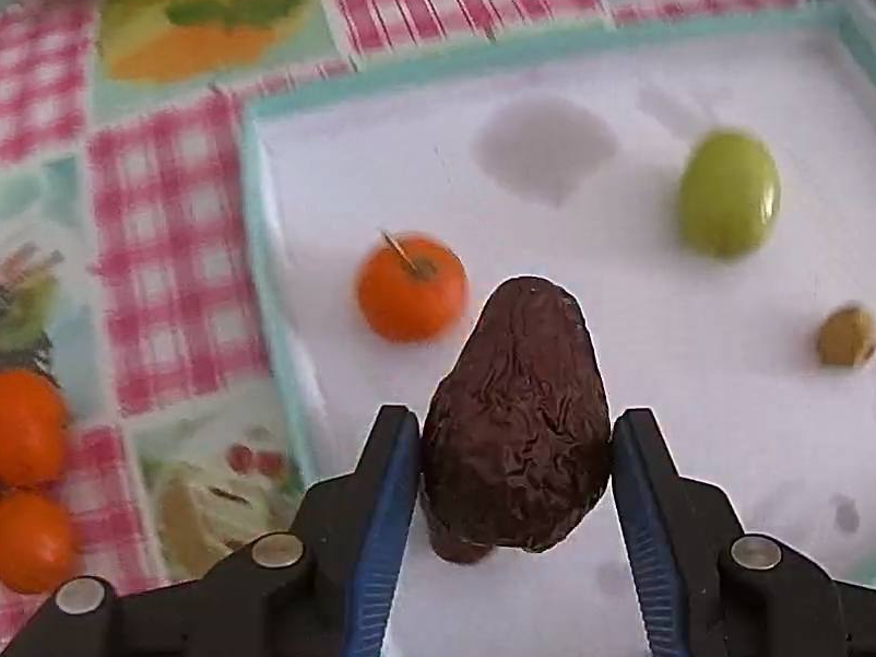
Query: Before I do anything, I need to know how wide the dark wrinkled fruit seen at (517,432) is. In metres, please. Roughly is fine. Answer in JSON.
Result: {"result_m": 0.03}
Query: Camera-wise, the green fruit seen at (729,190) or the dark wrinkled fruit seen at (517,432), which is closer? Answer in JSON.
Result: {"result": "dark wrinkled fruit"}
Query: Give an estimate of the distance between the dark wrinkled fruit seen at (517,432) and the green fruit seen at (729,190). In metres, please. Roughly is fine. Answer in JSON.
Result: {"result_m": 0.15}
